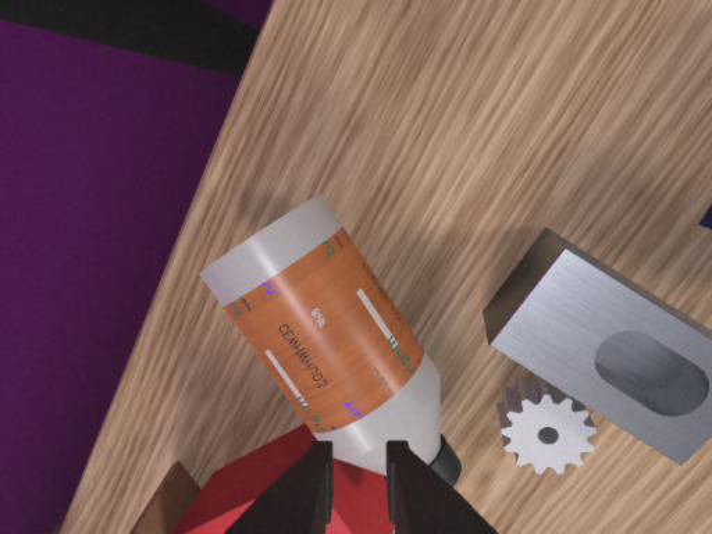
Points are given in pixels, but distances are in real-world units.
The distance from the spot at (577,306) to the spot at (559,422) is 6 centimetres.
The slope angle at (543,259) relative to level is 90 degrees.
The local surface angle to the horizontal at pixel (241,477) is 90 degrees.
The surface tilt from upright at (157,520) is 16 degrees.
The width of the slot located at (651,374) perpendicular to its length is 2 centimetres.
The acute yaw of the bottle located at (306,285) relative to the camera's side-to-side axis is 56 degrees.
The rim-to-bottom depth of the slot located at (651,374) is 2 centimetres.
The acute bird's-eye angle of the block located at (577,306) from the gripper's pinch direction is 31 degrees.
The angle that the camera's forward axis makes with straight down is 19 degrees.
